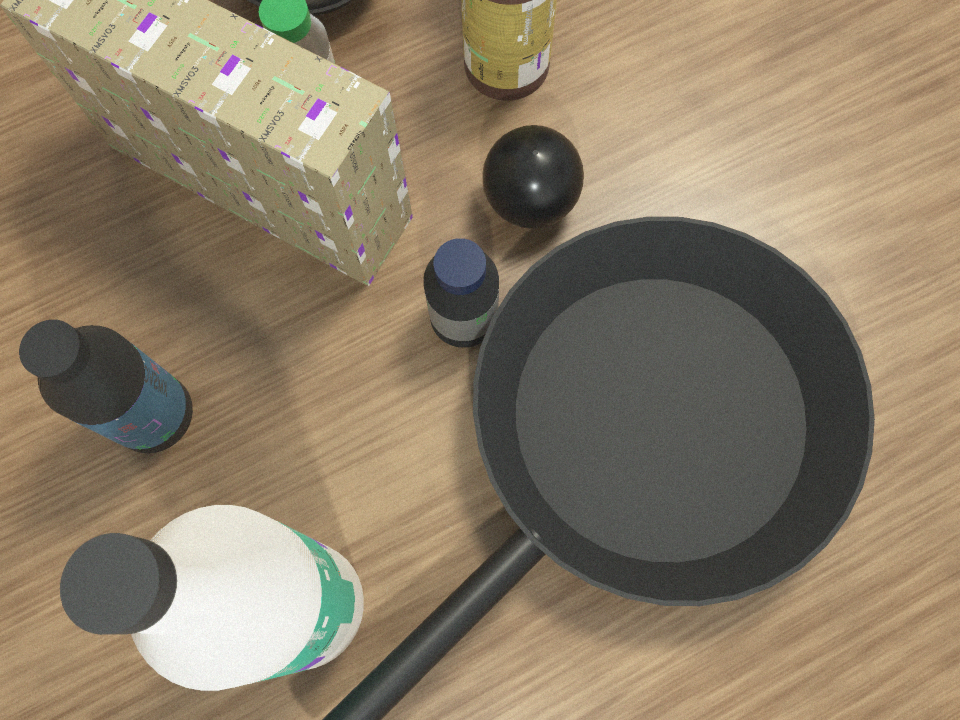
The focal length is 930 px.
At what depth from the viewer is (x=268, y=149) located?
1.591 ft

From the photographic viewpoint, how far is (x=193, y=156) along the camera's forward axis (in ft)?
1.87

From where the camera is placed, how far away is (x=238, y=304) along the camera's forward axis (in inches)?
24.59

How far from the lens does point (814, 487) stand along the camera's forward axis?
56.8 cm

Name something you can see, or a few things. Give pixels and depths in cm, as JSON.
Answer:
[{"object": "box", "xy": [234, 118], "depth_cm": 48.5}]

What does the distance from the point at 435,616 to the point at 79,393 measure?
8.83 inches

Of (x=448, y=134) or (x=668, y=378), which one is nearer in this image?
(x=668, y=378)

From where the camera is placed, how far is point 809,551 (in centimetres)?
53.4

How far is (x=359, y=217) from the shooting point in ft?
1.78

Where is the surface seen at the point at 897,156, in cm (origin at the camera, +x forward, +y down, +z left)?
(65.0, -14.2, -29.2)

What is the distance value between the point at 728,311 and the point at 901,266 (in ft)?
0.41

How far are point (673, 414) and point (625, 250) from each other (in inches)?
4.35

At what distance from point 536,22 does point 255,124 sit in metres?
0.20

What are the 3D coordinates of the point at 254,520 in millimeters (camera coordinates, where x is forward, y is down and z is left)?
(392, 68, 95)

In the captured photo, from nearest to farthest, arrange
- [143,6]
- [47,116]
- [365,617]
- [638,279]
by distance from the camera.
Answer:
[143,6]
[365,617]
[638,279]
[47,116]

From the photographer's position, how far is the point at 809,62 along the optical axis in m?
0.67

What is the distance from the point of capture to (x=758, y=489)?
58.3 centimetres

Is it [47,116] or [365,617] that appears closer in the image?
[365,617]
